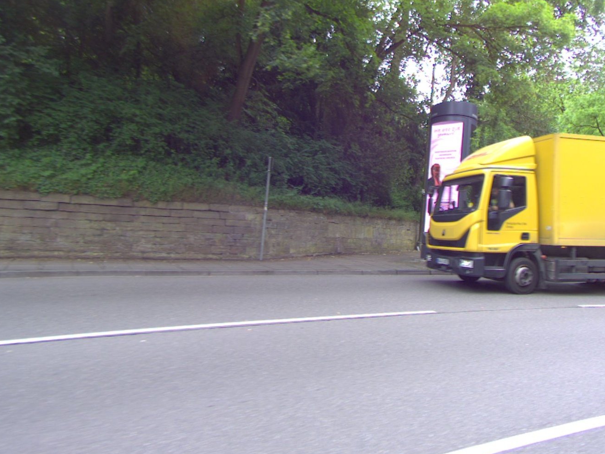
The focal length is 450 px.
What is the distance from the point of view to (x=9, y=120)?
11268 millimetres

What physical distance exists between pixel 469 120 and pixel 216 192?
25.8 ft

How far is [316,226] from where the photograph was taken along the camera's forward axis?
15448 mm

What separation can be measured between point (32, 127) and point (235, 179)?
5.51m

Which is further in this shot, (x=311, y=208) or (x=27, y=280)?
(x=311, y=208)

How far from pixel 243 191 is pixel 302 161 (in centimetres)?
314

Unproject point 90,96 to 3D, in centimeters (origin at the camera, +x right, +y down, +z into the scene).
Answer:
(-595, -354, 1299)

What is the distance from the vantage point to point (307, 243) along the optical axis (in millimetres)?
14993

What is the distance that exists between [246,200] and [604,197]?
8919 millimetres

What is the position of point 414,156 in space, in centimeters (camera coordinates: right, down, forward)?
(607, -364, 2419)

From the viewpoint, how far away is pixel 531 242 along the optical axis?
30.1ft

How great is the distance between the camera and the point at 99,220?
38.7ft

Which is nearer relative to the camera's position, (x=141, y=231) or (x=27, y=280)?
(x=27, y=280)

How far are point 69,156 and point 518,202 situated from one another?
36.0 feet

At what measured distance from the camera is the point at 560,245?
1009 centimetres

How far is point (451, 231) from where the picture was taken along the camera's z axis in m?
10.4

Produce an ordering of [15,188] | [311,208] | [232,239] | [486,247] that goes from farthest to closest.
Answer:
[311,208]
[232,239]
[15,188]
[486,247]

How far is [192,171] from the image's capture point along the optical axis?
43.5 feet

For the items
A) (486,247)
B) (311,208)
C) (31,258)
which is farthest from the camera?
(311,208)

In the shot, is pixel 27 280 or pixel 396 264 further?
pixel 396 264

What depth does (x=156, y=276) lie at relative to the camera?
29.3 ft

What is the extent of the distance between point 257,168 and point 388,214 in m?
6.75

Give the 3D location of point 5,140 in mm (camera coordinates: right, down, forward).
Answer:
(-7466, -2100, 11753)
